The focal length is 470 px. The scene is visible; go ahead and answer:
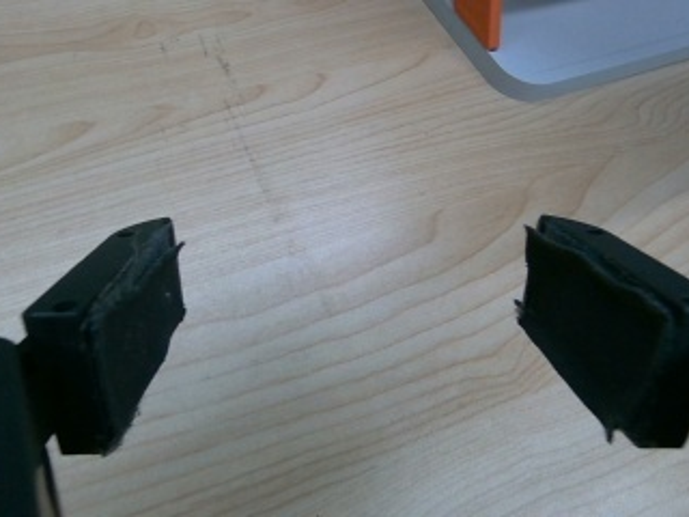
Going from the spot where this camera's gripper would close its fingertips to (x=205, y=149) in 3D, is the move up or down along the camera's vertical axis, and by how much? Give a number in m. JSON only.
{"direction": "up", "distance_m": 0.045}

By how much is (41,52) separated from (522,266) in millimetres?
251

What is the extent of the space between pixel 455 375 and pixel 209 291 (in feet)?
0.33

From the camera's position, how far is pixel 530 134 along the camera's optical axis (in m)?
0.25

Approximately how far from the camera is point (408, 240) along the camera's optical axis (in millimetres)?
205

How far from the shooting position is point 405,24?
27.6cm

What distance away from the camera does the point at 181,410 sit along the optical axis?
15.8 centimetres

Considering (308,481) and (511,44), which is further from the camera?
(511,44)

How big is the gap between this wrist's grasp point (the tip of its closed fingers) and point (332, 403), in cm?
8.2

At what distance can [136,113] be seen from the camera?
0.705 feet

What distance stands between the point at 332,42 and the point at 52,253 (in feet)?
0.59

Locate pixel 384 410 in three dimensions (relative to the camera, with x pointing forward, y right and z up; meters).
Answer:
(0.169, 0.014, -0.055)

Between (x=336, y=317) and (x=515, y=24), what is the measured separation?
0.21 metres

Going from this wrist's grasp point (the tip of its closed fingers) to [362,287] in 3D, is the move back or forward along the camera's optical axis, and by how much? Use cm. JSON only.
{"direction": "forward", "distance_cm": 8.3}

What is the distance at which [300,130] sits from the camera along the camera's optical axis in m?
0.23

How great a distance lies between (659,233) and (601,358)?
0.18 m

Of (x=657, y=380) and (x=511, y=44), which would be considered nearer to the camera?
(x=657, y=380)

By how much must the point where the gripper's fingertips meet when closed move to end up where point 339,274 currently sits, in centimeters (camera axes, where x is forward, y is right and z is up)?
(8.4, -0.2, -1.1)

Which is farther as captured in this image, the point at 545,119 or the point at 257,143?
the point at 545,119

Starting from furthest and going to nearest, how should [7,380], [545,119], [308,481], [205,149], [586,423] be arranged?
[545,119]
[205,149]
[586,423]
[308,481]
[7,380]

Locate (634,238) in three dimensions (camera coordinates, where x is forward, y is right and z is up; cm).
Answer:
(22.6, 13.7, 1.0)

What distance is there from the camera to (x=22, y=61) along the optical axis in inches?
8.61

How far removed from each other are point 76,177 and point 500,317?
18.8cm

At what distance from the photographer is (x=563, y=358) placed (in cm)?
9.4

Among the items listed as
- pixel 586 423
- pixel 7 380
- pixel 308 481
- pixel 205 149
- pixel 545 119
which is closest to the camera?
pixel 7 380

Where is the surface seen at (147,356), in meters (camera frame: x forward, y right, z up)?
(0.086, -0.037, -0.018)

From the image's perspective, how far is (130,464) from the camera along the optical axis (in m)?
0.15
